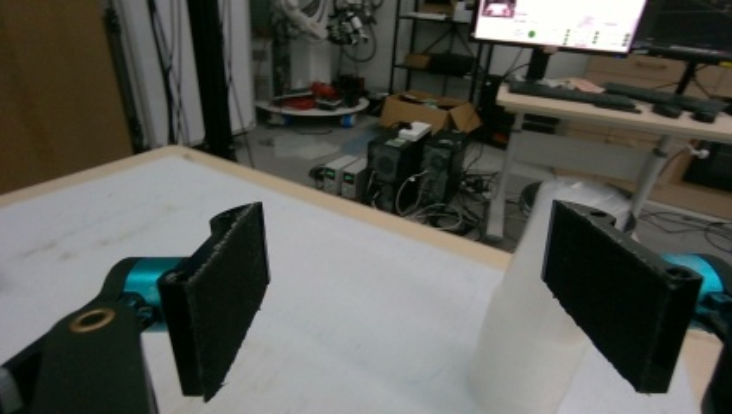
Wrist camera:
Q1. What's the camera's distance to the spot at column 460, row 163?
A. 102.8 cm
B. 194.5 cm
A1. B.

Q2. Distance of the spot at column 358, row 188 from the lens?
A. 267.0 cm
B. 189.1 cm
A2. B.

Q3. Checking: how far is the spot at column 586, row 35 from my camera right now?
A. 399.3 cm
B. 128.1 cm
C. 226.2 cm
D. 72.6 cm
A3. B.

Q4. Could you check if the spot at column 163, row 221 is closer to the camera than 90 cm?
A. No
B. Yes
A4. B.

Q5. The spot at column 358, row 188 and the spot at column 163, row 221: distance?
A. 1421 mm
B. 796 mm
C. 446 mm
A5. A.

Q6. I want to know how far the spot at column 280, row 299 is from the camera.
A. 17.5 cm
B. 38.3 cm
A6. B.

